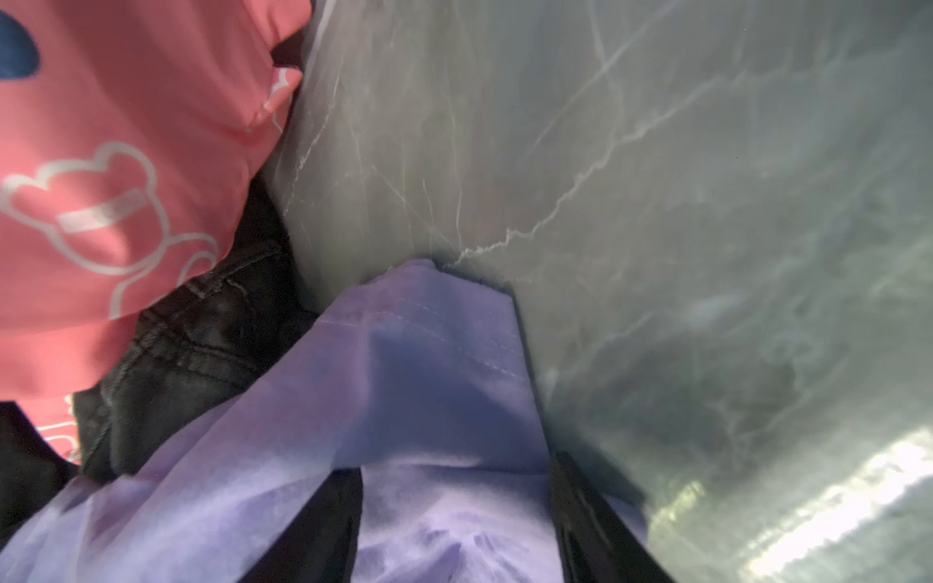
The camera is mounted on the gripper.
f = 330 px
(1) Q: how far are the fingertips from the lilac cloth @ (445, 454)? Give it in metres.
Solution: about 0.007 metres
